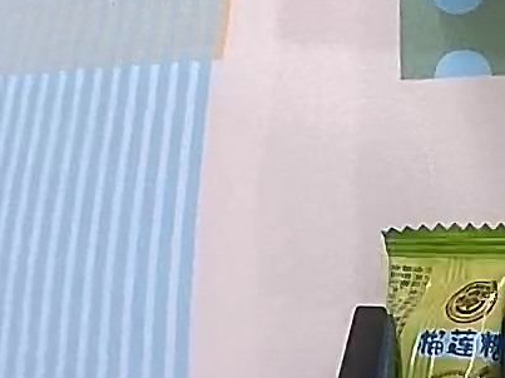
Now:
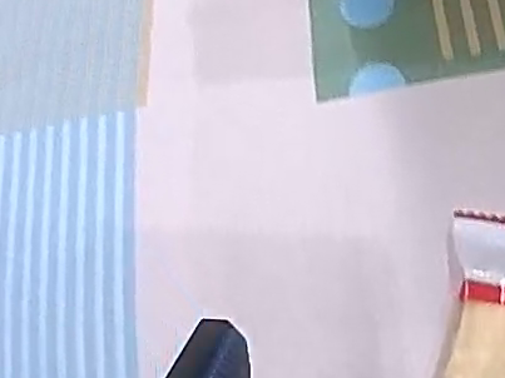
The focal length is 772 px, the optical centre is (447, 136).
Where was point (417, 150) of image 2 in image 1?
[498, 140]
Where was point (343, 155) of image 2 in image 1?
[424, 136]
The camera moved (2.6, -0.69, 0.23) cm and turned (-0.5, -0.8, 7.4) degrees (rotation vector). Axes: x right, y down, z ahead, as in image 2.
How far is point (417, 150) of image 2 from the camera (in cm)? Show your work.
Match in image 1: (498, 140)
Lens distortion: small
Without the rotation = (498, 140) rotated by (0.5, 0.8, -7.4) degrees = (508, 126)
Parallax in x = 508 − 417 = 91 px
Pixels from centre = 508 − 447 = 61 px
Depth = (focal length × move right − pixels from centre × move ahead) / parallax = (772 × 2.6 − 61 × 0.23) / 91 = (2007.2 − 14.03) / 91 = 1993.17 / 91 = 21.9 cm
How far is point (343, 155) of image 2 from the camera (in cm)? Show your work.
Match in image 1: (424, 136)
Lens distortion: small
Without the rotation = (424, 136) rotated by (0.5, 0.8, -7.4) degrees = (435, 132)
Parallax in x = 435 − 343 = 92 px
Pixels from centre = 435 − 447 = -12 px
Depth = (focal length × move right − pixels from centre × move ahead) / parallax = (772 × 2.6 − (-12) × 0.23) / 92 = (2007.2 − (-2.76)) / 92 = 2009.96 / 92 = 21.8 cm
